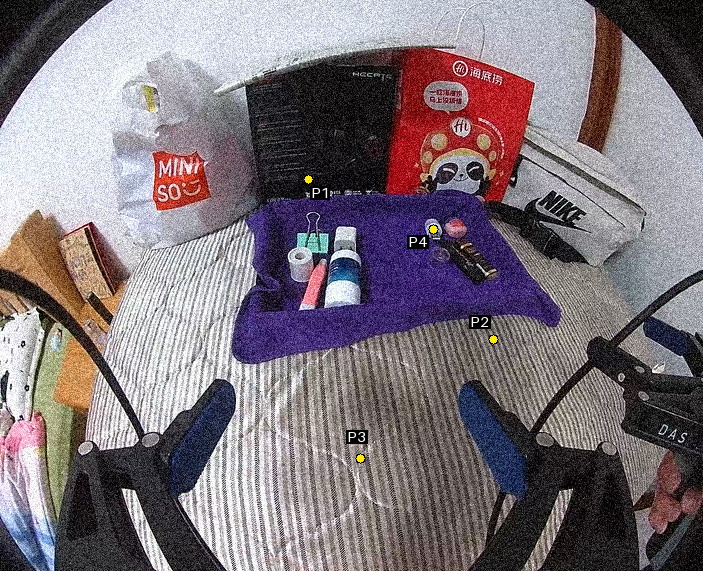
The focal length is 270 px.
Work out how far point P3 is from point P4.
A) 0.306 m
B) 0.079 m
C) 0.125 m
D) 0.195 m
A) 0.306 m
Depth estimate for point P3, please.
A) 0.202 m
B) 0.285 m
A) 0.202 m
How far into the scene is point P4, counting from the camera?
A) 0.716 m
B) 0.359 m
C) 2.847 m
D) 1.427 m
B) 0.359 m
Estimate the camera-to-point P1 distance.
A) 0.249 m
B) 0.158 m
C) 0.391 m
C) 0.391 m
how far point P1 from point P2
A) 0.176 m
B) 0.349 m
B) 0.349 m
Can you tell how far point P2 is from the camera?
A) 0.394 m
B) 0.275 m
B) 0.275 m
